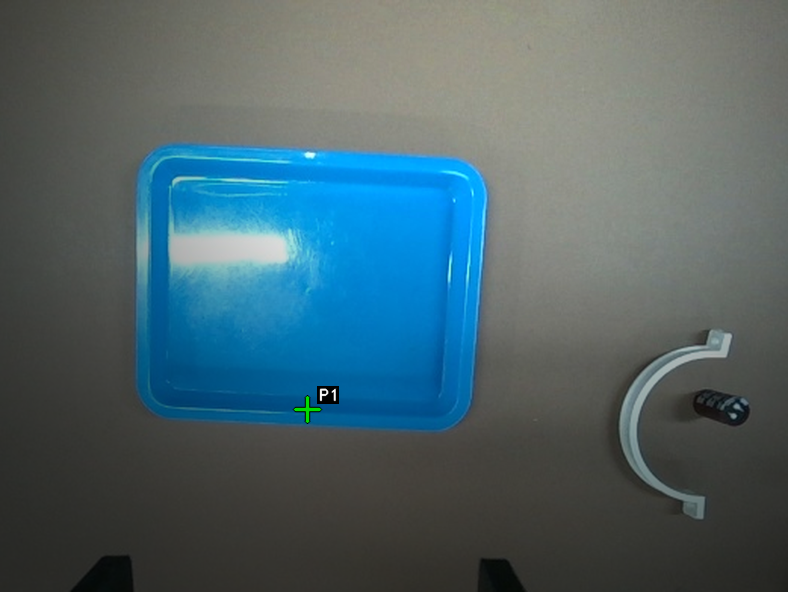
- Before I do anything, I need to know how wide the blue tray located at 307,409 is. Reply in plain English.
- In reality, the blue tray located at 307,409 is 337 mm wide.
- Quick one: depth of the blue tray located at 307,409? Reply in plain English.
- The blue tray located at 307,409 appears at a camera distance of 595 mm.
